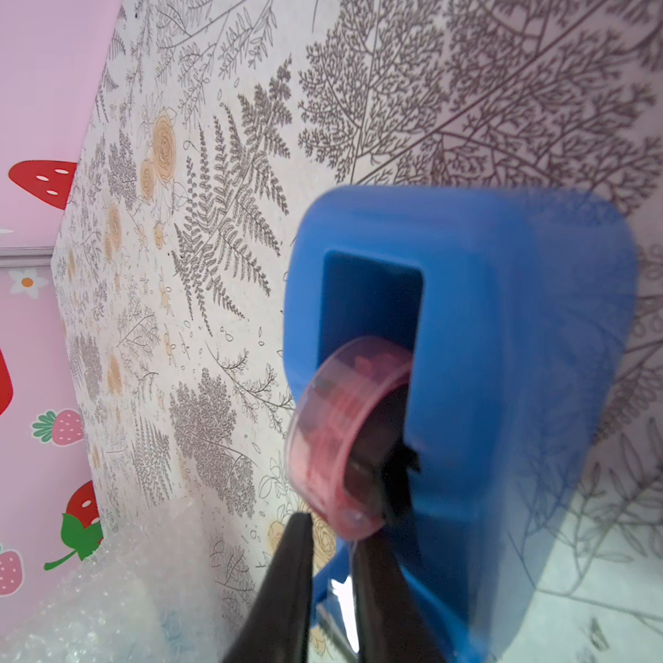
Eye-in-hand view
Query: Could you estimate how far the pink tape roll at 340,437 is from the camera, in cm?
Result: About 6.5 cm
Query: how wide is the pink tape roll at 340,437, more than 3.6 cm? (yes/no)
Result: No
